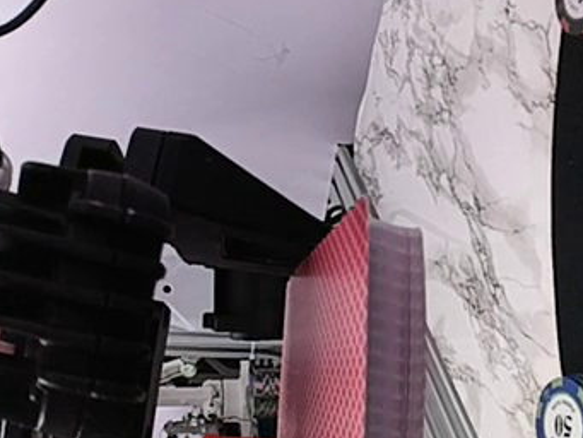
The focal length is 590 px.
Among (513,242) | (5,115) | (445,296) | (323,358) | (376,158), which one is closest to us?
(323,358)

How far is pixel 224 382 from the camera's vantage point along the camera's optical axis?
4.614 ft

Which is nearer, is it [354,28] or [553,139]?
[553,139]

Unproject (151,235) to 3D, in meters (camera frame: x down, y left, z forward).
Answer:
(0.002, 0.018, 0.074)

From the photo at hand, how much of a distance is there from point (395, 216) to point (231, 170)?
335mm

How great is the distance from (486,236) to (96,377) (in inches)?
11.26

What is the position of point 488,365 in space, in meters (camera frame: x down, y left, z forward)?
(0.082, -0.108, 0.308)

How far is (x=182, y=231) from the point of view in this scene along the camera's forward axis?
16.3cm

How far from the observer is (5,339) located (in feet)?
0.23

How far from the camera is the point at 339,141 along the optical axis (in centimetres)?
69.6

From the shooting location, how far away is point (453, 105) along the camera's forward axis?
373 mm

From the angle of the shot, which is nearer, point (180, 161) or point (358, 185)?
point (180, 161)

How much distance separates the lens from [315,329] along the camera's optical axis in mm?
148

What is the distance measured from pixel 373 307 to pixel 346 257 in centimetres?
2.0

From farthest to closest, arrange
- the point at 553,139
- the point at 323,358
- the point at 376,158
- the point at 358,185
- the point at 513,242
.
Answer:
1. the point at 358,185
2. the point at 376,158
3. the point at 513,242
4. the point at 553,139
5. the point at 323,358

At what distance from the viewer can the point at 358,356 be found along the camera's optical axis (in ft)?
0.37

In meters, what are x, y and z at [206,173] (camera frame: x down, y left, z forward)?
(-0.012, 0.022, 0.153)

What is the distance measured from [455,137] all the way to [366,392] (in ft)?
0.95

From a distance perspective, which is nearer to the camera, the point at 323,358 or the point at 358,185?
the point at 323,358

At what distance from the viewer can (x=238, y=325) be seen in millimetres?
457

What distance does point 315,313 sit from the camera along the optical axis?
5.91 inches

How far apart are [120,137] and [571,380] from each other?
0.58 metres

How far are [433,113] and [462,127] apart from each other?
5.2 cm
